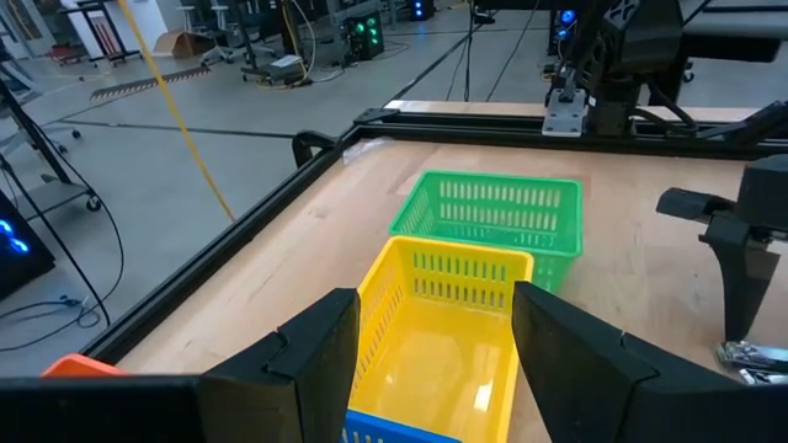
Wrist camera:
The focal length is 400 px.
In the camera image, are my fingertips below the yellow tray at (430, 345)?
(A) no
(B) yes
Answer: (A) no
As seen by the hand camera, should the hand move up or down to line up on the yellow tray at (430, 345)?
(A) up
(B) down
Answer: (B) down
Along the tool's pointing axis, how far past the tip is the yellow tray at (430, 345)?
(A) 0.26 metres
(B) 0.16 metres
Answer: (B) 0.16 metres
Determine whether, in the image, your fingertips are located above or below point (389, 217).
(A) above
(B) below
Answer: (B) below
